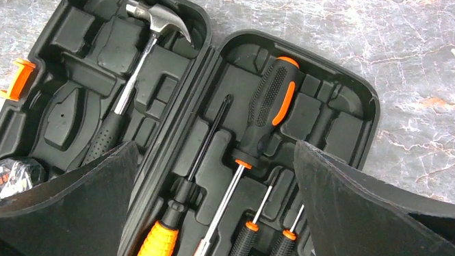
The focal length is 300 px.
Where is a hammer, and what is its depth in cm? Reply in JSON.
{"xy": [157, 14], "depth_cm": 26.7}
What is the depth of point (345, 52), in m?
0.272
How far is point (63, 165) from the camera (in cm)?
27.6
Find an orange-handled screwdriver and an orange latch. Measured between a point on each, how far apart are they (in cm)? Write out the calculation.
Orange-handled screwdriver: pixel (270, 102), depth ≈ 23.7 cm
Orange latch: pixel (26, 66), depth ≈ 25.5 cm
Difference in the image plane ≈ 21.1 cm
Depth difference = 25.5 - 23.7 = 1.8 cm
Distance = √(difference in the image plane² + depth difference²) = √(21.1² + 1.8²) = 21.2 cm
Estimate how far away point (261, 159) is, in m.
0.253
